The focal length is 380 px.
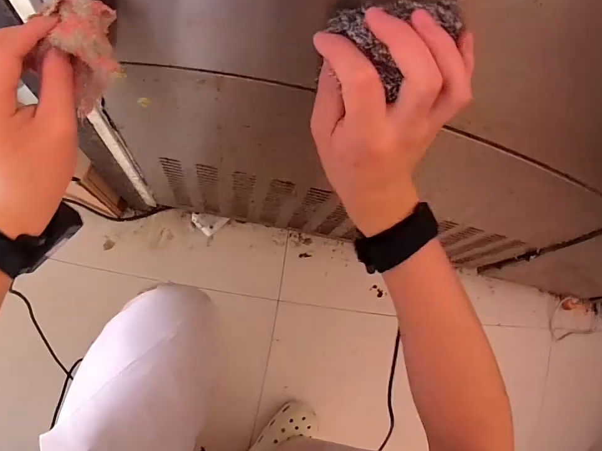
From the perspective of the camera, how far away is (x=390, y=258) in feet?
0.919

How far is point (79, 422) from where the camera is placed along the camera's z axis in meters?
0.340

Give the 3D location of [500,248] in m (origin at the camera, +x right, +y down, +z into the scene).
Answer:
(0.345, 0.036, 0.585)

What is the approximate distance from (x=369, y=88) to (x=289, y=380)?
652mm

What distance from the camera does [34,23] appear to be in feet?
0.515

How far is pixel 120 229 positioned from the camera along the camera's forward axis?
2.384ft

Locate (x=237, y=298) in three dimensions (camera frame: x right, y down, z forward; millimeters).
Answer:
(-124, 145, 745)

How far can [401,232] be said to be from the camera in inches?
11.03

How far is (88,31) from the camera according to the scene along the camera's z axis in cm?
17.8

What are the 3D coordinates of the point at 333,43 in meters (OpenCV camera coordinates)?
(0.023, -0.097, 0.193)

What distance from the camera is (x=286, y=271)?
765 millimetres

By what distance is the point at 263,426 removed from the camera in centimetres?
68.3

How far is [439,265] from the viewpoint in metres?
0.278
